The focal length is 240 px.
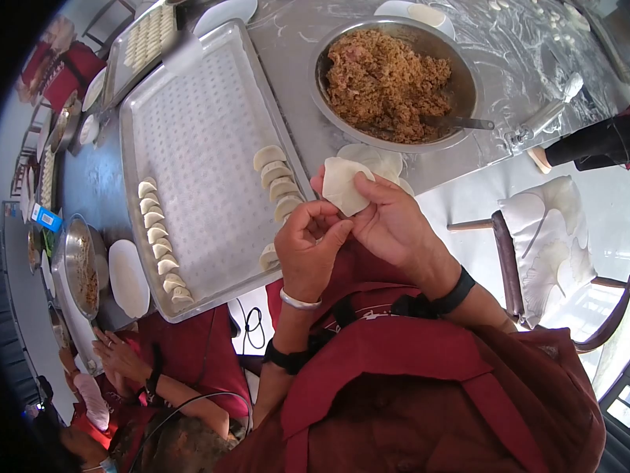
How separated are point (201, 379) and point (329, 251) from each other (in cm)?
53.2

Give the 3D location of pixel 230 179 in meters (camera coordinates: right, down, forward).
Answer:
(-0.159, -0.104, 0.426)

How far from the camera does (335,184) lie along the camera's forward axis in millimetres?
268

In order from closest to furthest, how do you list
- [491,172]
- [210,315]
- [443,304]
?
1. [443,304]
2. [210,315]
3. [491,172]

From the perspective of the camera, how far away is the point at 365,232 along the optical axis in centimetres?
28.0

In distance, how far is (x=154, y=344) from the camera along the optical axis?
0.56 m

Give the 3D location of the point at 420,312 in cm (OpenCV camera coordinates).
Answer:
(13.0, 9.6, 27.4)

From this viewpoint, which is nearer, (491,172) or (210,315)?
(210,315)

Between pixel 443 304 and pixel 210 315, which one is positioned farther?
pixel 210 315

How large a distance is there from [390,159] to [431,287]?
22.8 centimetres

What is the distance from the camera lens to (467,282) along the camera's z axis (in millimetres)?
248

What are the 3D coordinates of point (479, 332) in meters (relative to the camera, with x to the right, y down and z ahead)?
(0.188, 0.114, 0.219)

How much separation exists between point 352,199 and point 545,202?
0.61m

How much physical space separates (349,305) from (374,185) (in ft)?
0.64

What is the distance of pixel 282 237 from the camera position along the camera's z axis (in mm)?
271

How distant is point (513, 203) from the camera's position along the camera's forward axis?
1.590ft

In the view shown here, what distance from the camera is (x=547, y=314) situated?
0.41m

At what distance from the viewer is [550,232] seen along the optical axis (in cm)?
42.6

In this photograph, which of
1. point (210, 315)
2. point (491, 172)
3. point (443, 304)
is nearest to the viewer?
point (443, 304)

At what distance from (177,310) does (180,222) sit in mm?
184

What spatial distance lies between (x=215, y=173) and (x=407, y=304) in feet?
1.31

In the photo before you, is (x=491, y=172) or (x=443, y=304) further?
(x=491, y=172)

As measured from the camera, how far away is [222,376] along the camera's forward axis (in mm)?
524
